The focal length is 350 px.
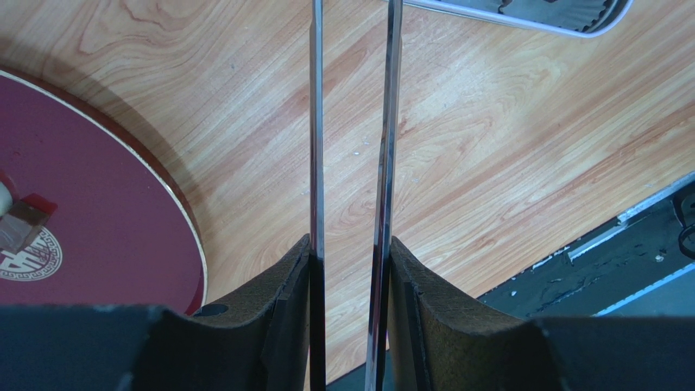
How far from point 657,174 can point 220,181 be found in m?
0.374

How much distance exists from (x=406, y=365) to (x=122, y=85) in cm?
24.4

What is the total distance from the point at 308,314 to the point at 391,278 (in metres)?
0.028

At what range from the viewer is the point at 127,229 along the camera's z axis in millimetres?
276

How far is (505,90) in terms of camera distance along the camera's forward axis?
256 mm

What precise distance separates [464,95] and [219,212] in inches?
8.17

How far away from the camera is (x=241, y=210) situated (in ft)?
0.928

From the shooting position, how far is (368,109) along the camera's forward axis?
0.252 m

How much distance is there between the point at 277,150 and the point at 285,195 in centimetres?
3.9

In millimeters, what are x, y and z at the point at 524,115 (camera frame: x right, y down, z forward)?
(132, -63, 268)

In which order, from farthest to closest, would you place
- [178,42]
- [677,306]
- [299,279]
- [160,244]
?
[677,306]
[160,244]
[178,42]
[299,279]

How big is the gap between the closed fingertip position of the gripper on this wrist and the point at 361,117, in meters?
0.131

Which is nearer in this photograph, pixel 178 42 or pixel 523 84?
pixel 178 42

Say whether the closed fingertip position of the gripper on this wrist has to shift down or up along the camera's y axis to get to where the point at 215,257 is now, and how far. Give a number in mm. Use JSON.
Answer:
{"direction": "down", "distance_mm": 31}

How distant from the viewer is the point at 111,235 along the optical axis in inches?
10.91

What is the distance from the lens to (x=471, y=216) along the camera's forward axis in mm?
312

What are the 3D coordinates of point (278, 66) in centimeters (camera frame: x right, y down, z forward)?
(-4.9, -8.7, 23.1)

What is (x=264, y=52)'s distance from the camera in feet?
0.741

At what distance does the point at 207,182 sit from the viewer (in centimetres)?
26.7

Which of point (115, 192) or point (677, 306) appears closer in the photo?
point (115, 192)

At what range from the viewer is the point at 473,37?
23.5 cm

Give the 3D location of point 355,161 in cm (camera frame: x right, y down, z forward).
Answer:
(0.3, -2.9, 27.2)

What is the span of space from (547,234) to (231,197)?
11.29 inches

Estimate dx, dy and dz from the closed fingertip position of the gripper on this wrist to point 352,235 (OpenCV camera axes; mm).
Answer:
(1, 13, 159)

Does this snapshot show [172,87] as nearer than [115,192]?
Yes

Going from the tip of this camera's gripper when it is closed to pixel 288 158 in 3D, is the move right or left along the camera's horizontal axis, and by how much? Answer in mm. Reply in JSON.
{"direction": "left", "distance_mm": 47}

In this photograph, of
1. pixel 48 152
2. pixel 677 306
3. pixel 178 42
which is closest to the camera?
pixel 178 42
